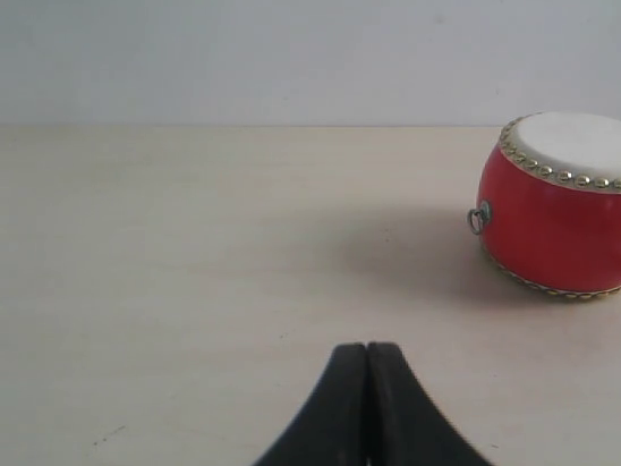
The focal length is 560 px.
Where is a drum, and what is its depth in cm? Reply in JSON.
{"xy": [578, 205], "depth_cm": 34.9}
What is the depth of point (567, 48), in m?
0.64
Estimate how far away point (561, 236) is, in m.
0.36
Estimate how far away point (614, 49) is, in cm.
64.9
